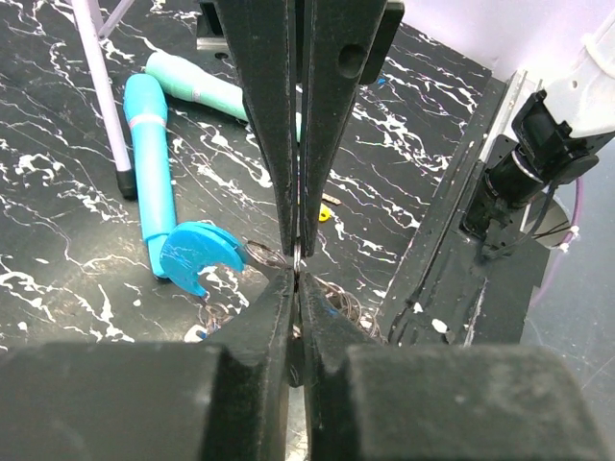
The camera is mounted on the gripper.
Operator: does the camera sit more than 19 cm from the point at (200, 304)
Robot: Yes.
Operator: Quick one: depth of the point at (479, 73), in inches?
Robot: 24.8 in.
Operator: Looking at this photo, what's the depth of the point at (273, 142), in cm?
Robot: 12.4 cm.
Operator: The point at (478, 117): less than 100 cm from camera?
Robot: Yes.
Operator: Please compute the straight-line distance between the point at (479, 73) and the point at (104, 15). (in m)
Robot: 0.585 m.
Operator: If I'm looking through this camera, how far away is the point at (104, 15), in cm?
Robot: 51.0 cm.
